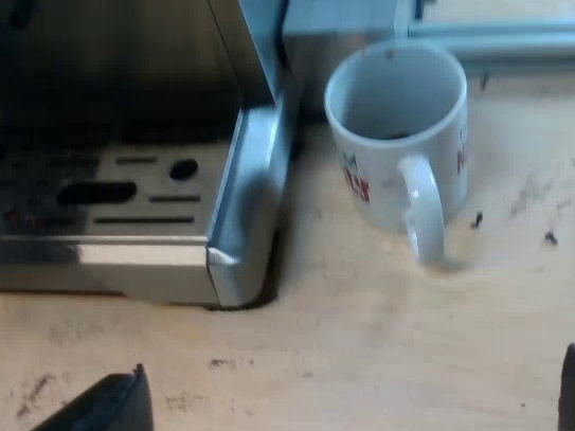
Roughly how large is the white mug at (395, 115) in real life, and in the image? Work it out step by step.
Actual span ≈ 12.0 cm
Edges: (394, 41), (398, 231)
Apparent span = √((398 - 394)² + (231 - 41)²) = 190 px
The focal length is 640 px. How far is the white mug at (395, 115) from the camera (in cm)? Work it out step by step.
Distance = focal length · actual span / apparent span = 640 · 12.0 / 190 = 40.4 cm
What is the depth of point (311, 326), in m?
0.42
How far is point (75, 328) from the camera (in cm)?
44.3
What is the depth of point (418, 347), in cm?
39.6
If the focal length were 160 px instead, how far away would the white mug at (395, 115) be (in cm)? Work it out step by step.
Distance = focal length · actual span / apparent span = 160 · 12.0 / 190 = 10.1 cm
